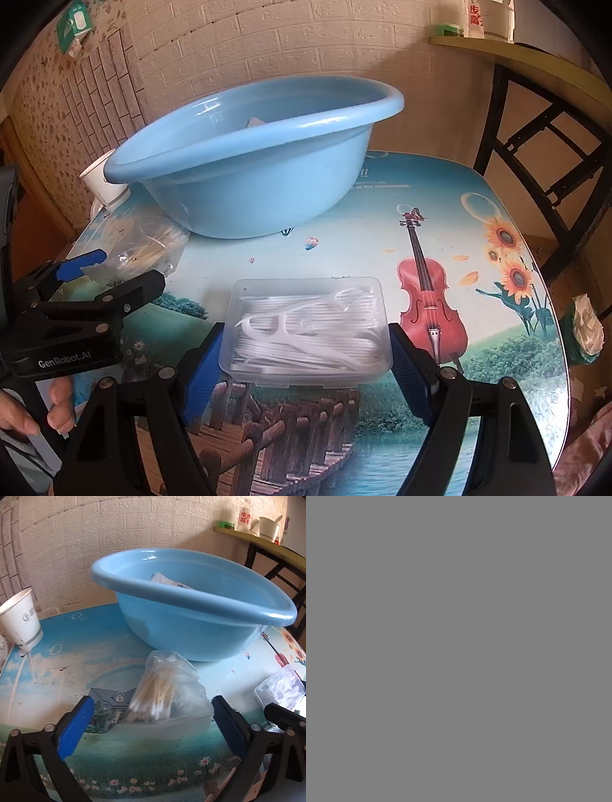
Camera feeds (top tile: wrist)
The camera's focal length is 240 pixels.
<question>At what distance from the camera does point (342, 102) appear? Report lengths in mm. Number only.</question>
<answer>209</answer>
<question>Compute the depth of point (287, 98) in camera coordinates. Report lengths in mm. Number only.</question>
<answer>245</answer>
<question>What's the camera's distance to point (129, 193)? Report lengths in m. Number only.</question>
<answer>0.294</answer>
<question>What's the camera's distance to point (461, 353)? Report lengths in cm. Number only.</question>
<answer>10.8</answer>
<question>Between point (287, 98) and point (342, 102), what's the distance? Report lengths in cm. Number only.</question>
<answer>8.1</answer>
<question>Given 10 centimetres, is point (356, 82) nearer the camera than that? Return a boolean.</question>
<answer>False</answer>
